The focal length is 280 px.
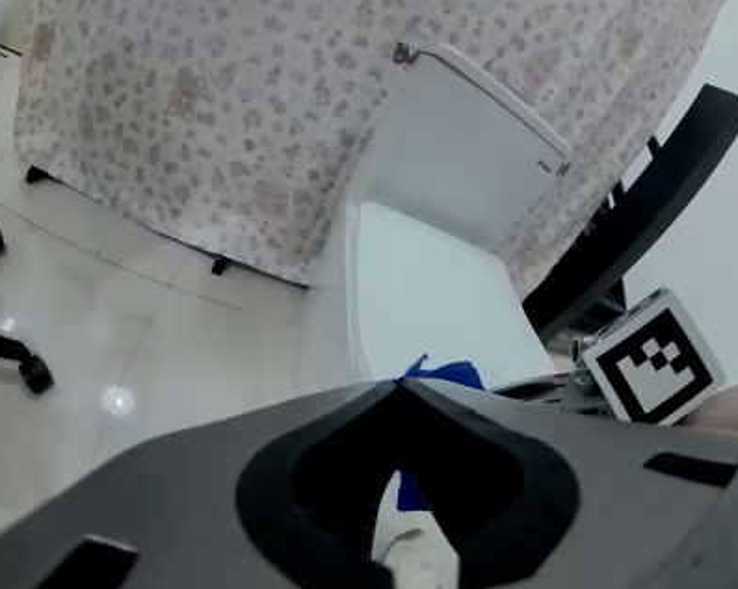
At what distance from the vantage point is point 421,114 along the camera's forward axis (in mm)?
373

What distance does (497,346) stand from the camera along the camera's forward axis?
1.342ft

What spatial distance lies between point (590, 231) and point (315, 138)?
103.7 cm

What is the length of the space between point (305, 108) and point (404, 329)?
1.758 feet

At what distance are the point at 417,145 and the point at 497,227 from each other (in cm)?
26.9

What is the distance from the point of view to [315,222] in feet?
2.464

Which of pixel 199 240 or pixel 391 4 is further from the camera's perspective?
pixel 199 240

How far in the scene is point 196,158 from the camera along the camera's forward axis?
24.06 inches

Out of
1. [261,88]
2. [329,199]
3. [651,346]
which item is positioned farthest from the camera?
[329,199]

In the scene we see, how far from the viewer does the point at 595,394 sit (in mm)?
142

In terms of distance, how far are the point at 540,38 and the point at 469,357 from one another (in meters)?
0.741

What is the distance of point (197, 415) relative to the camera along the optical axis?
525 mm

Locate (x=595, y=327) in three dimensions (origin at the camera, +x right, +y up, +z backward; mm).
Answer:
(1497, -294, -1561)

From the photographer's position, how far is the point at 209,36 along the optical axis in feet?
1.351

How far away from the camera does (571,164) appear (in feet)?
2.265

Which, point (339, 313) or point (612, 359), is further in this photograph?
point (339, 313)

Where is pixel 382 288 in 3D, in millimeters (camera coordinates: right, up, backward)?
(16, 7, -357)

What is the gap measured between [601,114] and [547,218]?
39.7 cm

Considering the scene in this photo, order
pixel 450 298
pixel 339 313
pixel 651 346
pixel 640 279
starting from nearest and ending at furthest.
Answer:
pixel 651 346 → pixel 339 313 → pixel 450 298 → pixel 640 279

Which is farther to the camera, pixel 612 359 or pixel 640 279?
pixel 640 279

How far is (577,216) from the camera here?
32.54 inches

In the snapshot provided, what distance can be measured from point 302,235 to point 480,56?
65.5 centimetres

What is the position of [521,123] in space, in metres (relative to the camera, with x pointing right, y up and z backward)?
(0.261, 0.288, -0.378)
